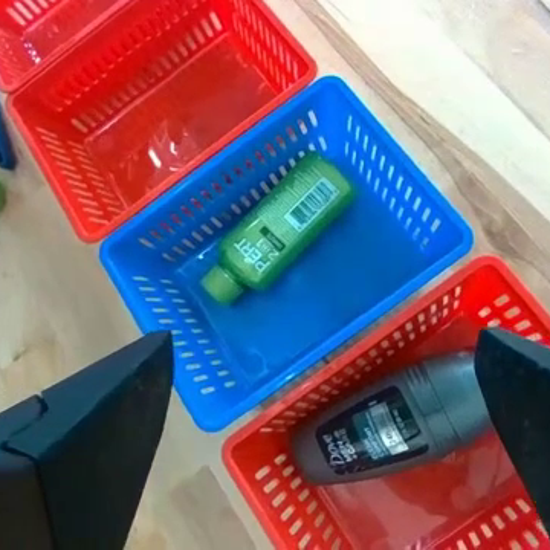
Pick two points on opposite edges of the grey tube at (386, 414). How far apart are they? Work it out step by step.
Actual span ~ 4.1 cm
Edges: (374, 383), (408, 467)
Span in pixels = sqrt((408 - 374)**2 + (467 - 383)**2) = 91 px
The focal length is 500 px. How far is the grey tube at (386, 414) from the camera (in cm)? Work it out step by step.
Depth = focal length * actual span / span in pixels = 500 * 4.1 / 91 = 22.5 cm
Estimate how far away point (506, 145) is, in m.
0.284
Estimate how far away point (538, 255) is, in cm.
26.9
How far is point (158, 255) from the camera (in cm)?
28.3
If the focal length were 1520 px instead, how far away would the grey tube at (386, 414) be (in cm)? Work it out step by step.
Depth = focal length * actual span / span in pixels = 1520 * 4.1 / 91 = 68.5 cm
